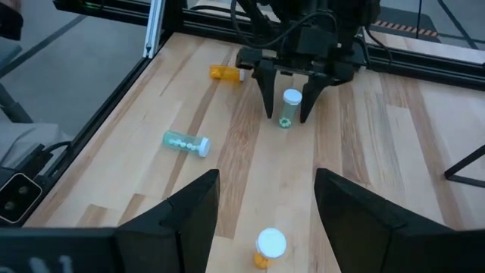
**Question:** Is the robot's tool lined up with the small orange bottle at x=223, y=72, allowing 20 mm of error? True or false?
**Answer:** False

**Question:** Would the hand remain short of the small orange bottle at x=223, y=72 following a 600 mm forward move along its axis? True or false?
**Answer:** False

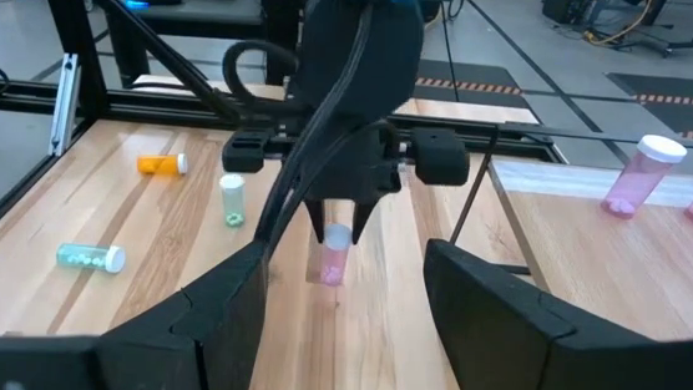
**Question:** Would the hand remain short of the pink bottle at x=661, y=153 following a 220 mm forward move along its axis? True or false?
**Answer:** False

